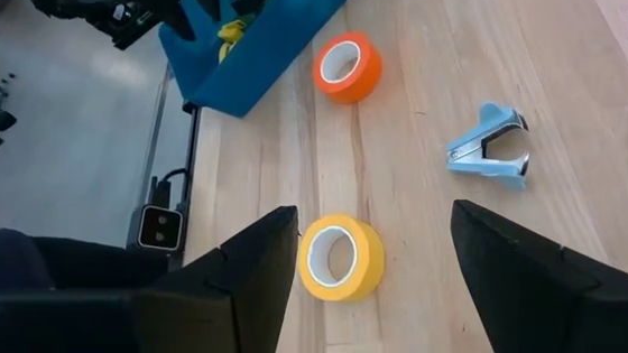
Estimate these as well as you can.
Question: From the tips of the fingers, how far forward along the approach axis is the yellow tape at (340, 257)? Tell me briefly.
Answer: Estimated 14.2 cm.

Question: How far should the fingers shift up or down, in the wrist frame, to be in line with the yellow tape at (340, 257)? Answer in a sentence.
Answer: Offset is 12.0 cm down.

Question: Say whether the blue-grey stapler remover at (468, 154) is less than 8 cm from the pincer tips.
Answer: No.

Question: how much do we shift the wrist sideways to center the fingers on the yellow tape at (340, 257)
Answer in a sentence.
Answer: It's 0.9 cm to the left.

